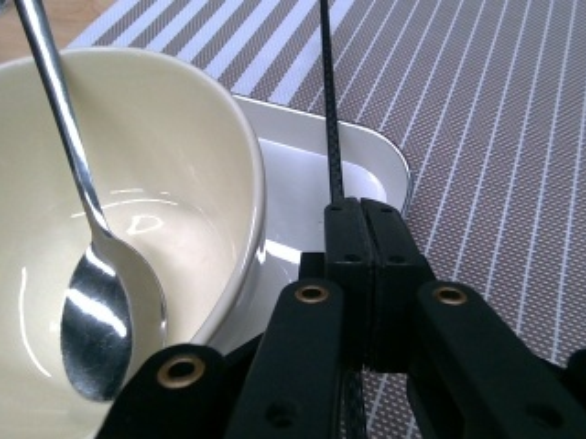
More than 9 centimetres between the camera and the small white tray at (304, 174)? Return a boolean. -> true
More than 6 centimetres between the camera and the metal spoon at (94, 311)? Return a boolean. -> true
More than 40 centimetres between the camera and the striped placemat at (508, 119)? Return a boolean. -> false
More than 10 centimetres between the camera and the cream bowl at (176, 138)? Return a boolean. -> true
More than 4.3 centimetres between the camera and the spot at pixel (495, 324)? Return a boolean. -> true
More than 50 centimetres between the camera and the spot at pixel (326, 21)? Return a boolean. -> false
